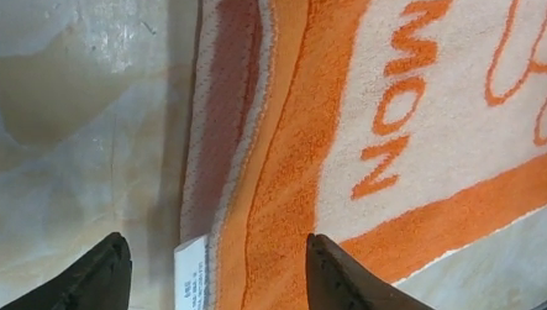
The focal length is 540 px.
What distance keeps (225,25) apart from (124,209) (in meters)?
0.063

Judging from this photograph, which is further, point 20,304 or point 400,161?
point 400,161

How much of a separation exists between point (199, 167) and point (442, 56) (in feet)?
0.357

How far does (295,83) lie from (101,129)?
56 millimetres

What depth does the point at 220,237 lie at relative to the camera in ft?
0.532

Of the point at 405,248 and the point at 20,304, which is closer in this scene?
the point at 20,304

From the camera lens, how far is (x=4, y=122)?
0.125m

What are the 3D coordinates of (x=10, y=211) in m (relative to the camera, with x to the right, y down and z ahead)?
(-0.071, 0.015, 0.136)

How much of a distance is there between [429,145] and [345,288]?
0.147 m

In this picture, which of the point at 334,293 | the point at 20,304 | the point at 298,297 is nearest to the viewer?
the point at 20,304

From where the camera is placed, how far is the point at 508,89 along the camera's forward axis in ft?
0.857

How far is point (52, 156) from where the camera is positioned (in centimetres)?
13.7

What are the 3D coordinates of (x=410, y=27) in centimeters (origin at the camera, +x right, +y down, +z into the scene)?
(4.7, -4.4, 19.2)

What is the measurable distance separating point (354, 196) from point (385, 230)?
0.122ft

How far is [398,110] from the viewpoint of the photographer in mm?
210

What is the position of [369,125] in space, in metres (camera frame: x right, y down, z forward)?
(0.035, -0.011, 0.203)

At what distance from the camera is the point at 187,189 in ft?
0.543

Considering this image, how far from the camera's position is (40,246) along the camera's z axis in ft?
0.481

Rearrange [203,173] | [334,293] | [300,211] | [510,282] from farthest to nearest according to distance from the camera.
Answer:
[510,282] → [300,211] → [203,173] → [334,293]

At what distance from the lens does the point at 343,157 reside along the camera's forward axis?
0.201 metres

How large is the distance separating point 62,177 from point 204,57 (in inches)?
2.02

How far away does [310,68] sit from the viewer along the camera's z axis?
158 mm
